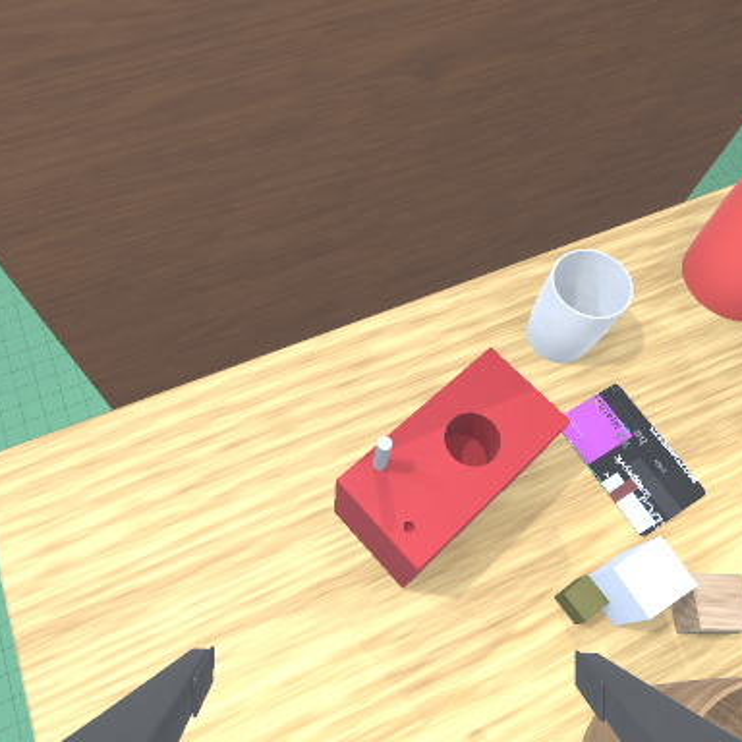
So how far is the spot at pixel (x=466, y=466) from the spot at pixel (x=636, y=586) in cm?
10.5
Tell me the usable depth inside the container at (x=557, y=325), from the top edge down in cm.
6.1
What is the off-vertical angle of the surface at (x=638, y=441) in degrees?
90
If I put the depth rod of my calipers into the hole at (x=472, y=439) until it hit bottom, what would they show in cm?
3.2
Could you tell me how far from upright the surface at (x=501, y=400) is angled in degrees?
90
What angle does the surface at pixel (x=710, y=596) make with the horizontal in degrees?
0
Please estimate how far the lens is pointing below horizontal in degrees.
64
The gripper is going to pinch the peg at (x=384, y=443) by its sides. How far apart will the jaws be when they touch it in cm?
0.7
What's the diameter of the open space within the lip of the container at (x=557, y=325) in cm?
4.6
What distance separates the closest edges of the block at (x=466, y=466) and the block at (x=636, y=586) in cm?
6.5
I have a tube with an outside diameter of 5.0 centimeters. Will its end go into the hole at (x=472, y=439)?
no
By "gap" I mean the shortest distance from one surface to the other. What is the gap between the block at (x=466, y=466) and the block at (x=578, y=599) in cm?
6.1
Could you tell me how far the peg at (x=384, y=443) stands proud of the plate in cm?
3.2
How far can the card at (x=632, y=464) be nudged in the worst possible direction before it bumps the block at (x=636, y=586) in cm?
1.4
